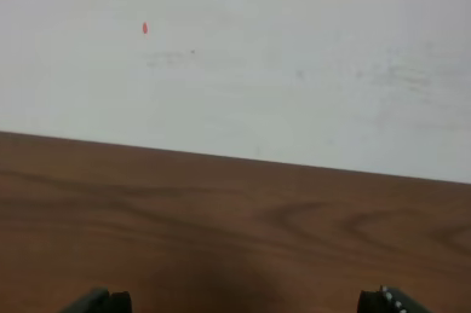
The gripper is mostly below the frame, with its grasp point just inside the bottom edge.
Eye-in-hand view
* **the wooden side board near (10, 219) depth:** 44.2 centimeters
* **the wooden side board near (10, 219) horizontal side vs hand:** left
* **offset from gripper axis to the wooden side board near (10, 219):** left by 26.7 centimeters; down by 17.1 centimeters
